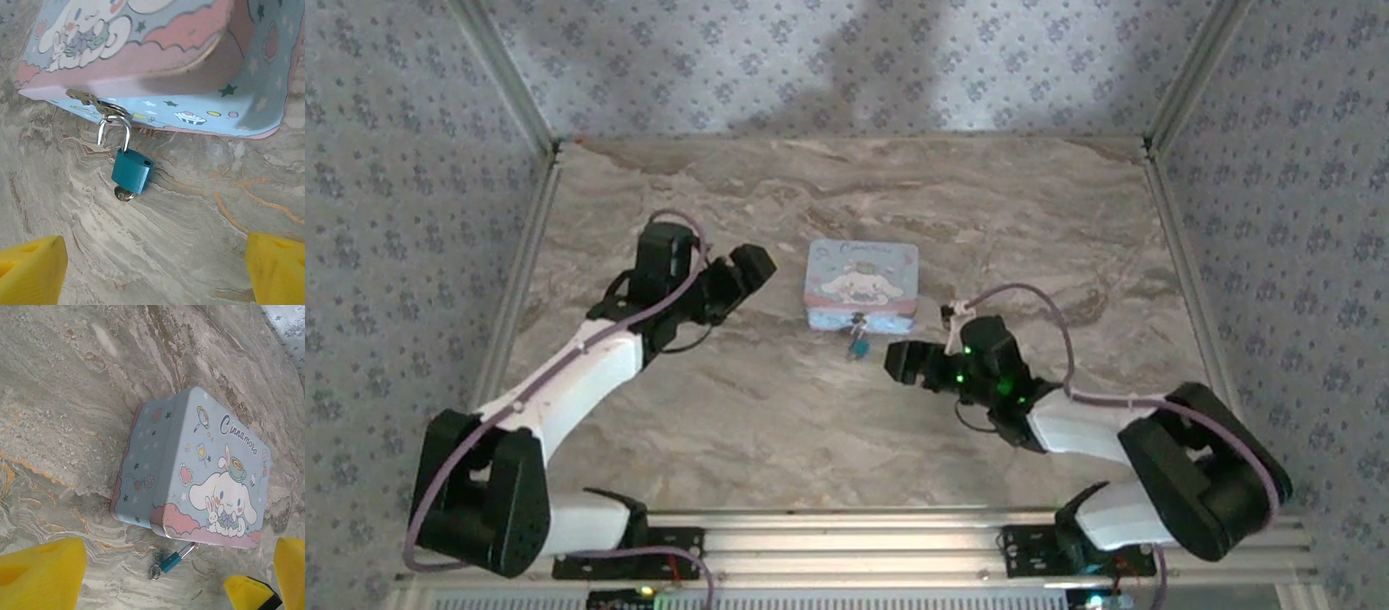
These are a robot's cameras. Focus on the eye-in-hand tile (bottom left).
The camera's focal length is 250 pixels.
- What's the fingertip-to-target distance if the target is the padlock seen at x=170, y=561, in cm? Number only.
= 20.1
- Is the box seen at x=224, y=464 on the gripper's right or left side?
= right
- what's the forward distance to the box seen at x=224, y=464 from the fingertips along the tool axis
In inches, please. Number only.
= 5.9
